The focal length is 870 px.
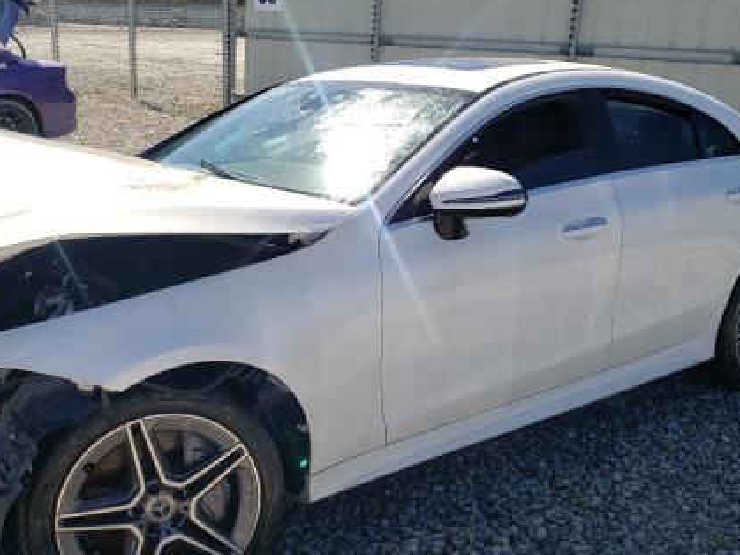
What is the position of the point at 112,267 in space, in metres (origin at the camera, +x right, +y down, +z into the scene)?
(-0.75, -0.03, 2.50)

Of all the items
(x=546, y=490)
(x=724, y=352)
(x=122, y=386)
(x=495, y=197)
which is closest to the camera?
(x=122, y=386)

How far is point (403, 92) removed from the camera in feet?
11.5

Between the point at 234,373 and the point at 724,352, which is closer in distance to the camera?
the point at 234,373

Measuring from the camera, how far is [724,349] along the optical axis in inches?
166

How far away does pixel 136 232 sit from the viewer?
243 cm

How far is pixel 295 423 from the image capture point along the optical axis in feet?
9.01

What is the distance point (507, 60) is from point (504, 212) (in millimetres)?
1314

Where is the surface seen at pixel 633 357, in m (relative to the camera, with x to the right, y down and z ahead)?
(1.12, 0.34, 3.73)

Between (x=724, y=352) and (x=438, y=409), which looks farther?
(x=724, y=352)

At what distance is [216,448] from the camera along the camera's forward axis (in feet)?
8.48

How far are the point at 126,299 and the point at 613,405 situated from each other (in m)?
2.65

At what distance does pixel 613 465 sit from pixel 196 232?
212cm

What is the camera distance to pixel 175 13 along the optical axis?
643 inches

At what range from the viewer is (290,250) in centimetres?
265

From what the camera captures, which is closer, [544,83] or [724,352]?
[544,83]

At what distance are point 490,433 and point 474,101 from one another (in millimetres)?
1229

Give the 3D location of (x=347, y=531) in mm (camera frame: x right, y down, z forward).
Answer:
(-84, 916, 3104)

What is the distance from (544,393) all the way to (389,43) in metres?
9.37

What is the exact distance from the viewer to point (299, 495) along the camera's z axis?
282cm

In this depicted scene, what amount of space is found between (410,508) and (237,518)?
2.72 ft

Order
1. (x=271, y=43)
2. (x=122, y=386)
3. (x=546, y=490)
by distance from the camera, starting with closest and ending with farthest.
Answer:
(x=122, y=386), (x=546, y=490), (x=271, y=43)

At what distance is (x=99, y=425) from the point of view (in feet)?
7.77
